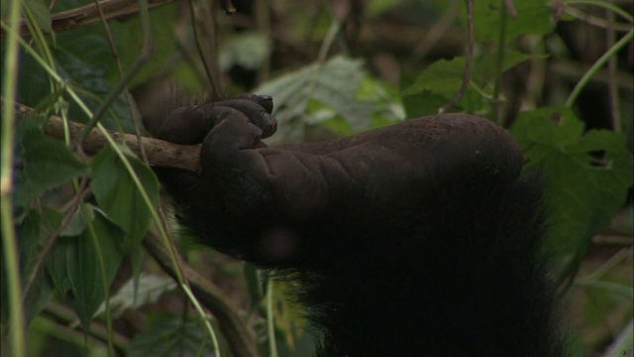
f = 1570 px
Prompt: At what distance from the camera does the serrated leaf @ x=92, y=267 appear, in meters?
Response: about 1.049 meters

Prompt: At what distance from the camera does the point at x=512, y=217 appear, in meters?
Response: about 1.194 meters

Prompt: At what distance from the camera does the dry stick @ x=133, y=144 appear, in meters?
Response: about 1.033 meters

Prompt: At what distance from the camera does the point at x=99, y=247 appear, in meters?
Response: about 1.034 meters

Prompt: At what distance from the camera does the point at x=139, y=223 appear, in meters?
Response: about 1.012 meters

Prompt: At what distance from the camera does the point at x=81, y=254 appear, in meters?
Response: about 1.054 meters

